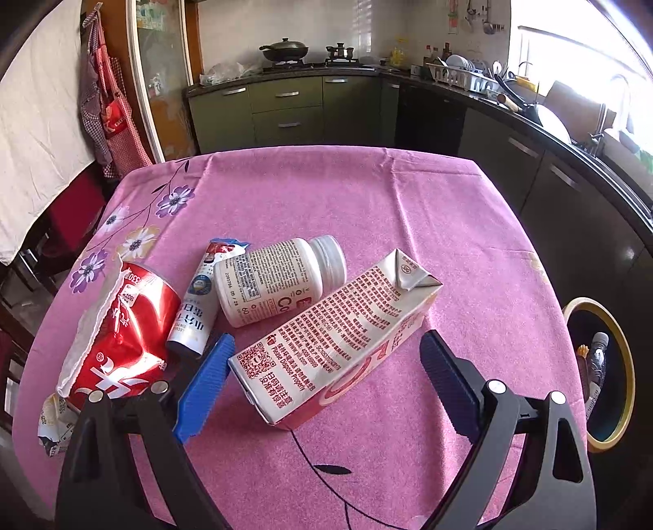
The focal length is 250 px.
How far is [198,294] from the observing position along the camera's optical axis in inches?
6.36

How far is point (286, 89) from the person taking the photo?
4.267 feet

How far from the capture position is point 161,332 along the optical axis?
0.14 m

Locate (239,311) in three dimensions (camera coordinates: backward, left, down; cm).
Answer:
(-14.8, 5.2, 2.6)

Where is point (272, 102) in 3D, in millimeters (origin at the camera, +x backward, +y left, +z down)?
(-1345, 334, -1080)

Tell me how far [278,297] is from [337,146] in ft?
0.87

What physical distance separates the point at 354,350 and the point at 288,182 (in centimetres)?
25.4

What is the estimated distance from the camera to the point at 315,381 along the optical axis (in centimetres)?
9.9

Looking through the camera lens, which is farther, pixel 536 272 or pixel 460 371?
pixel 536 272

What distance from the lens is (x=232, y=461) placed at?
110mm

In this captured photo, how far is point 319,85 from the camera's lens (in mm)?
1313

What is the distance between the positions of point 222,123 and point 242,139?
0.614 ft

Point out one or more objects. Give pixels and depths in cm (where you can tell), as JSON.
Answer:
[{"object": "pink flowered tablecloth", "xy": [367, 196], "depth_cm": 28.4}, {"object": "small wrapper tube", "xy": [200, 301], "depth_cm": 15.8}, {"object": "red-and-white milk carton", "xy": [339, 338], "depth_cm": 11.3}, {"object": "round yellow-rimmed bin", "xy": [624, 367]}, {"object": "crushed red can", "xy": [122, 338], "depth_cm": 10.7}, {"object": "white pill bottle", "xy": [277, 281], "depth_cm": 15.2}]

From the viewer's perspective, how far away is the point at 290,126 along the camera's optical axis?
1.49 m

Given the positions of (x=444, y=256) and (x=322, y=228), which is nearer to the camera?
(x=444, y=256)

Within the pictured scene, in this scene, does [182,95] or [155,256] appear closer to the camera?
[155,256]

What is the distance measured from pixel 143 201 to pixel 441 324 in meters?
0.42

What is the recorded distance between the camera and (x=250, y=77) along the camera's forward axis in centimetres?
122.8
